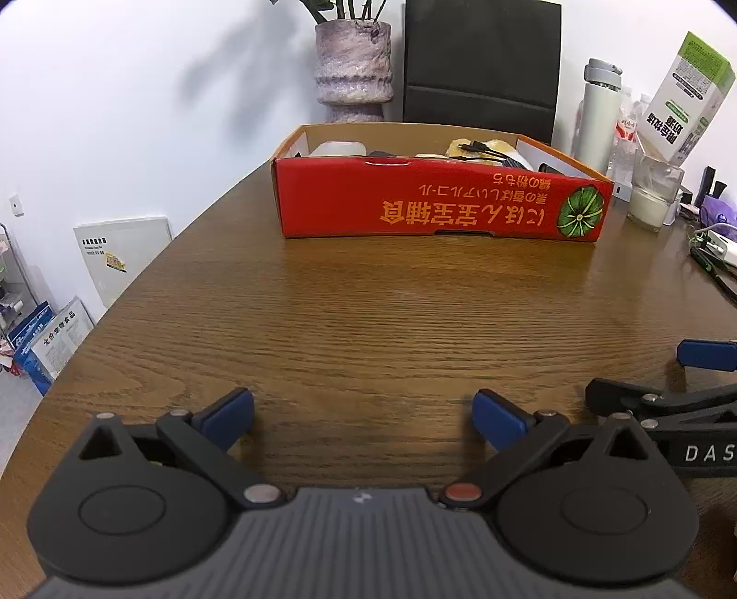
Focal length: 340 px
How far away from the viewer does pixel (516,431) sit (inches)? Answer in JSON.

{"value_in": 3.9}

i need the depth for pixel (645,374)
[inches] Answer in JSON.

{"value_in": 6.4}

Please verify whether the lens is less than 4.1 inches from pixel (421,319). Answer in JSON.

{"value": false}

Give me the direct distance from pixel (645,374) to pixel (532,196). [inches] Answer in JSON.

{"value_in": 7.0}

